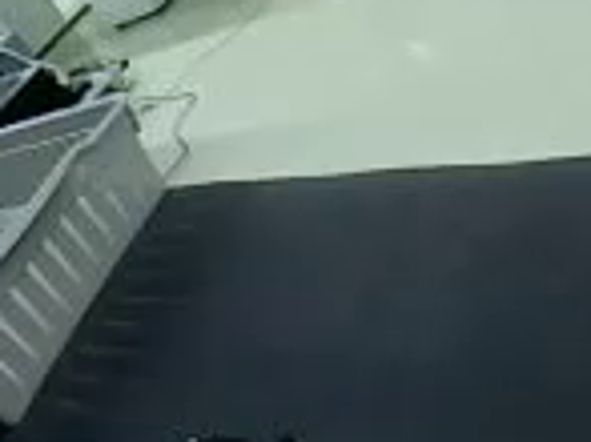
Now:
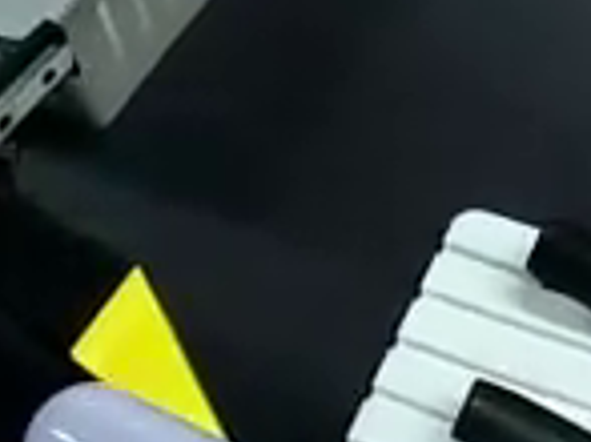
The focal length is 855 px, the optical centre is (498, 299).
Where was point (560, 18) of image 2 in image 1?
[285, 267]
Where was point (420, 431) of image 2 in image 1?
out of view
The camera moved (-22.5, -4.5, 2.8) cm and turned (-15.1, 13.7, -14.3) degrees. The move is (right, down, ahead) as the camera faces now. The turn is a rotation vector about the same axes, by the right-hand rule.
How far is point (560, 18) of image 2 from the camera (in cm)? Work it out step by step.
In image 1: (285, 267)
Lens distortion: too large to triangulate
Depth by eye ≈ 36.8 cm
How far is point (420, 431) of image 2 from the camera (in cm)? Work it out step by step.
In image 1: out of view, so can't triangulate
Depth by eye ≈ 27.2 cm
